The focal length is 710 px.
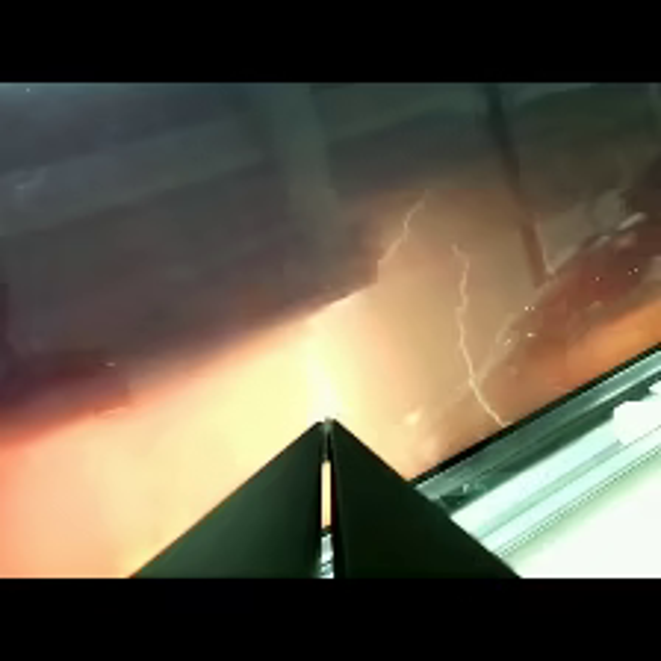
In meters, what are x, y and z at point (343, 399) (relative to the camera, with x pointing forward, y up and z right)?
(0.337, -0.028, 0.017)

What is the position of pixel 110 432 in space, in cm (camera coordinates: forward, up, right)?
(29.2, -3.7, -8.1)

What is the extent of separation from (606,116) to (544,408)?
0.165 metres

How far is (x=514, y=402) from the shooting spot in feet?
1.255

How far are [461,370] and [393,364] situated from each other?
4.1 centimetres

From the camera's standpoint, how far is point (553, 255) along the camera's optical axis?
386 millimetres

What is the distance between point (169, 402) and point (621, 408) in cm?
26.8

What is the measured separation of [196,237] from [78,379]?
0.249 ft

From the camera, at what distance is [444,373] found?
0.361m

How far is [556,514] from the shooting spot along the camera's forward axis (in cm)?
39.8

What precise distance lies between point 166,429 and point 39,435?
0.167ft

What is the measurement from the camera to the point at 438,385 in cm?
36.0

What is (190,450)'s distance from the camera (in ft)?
1.008

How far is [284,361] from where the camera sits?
0.323m

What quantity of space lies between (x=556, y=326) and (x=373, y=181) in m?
0.139

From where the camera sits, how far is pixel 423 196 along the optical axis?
0.345m

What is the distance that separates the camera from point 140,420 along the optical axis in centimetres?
29.7

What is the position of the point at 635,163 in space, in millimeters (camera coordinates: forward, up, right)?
(406, 102, 188)
